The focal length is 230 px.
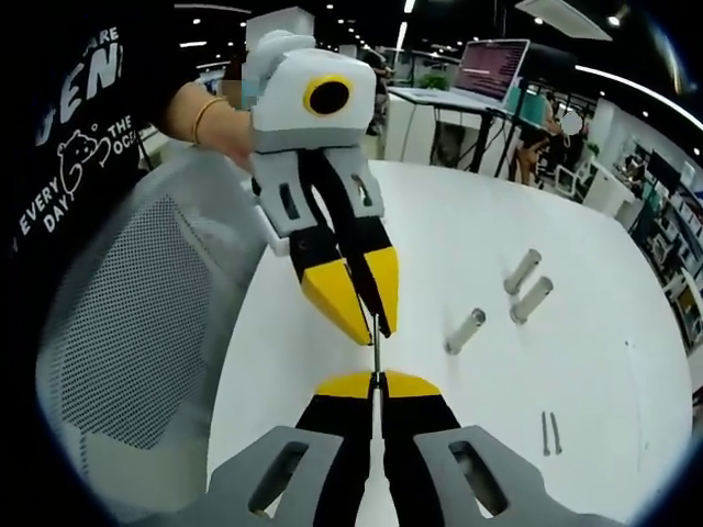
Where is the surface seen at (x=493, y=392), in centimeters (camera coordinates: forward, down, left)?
(17.5, 11.9, -12.1)

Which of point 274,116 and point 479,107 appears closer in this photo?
point 274,116

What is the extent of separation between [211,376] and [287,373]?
5.26 inches

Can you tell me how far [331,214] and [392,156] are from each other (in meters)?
2.028

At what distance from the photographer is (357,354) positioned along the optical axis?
0.202 meters

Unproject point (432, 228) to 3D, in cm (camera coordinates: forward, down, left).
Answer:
(33.1, -5.8, -9.7)

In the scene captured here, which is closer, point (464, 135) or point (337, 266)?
point (337, 266)

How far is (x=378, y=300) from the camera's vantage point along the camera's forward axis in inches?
4.70

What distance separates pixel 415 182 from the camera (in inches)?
16.92

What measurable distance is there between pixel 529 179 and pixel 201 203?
2424 millimetres

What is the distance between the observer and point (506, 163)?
1674 millimetres

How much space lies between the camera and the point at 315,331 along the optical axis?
0.707 feet

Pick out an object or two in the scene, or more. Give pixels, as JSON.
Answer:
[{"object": "thin cotter pin", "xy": [377, 351]}, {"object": "mesh chair", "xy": [133, 331]}]

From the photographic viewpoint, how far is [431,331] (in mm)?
221

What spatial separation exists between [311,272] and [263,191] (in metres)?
0.055

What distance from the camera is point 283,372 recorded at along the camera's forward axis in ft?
0.602

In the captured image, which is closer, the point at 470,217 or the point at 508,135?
the point at 470,217

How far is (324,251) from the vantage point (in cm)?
11.3
